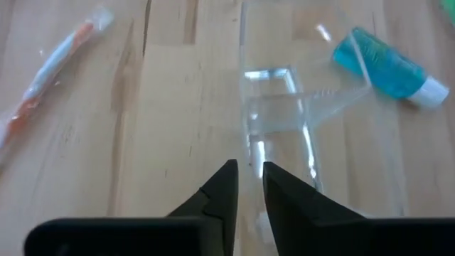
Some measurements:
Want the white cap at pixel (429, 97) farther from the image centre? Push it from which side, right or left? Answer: left
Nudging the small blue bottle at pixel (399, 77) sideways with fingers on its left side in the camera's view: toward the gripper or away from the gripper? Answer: away from the gripper
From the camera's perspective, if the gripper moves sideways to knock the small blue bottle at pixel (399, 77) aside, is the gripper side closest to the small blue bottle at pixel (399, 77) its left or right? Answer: right
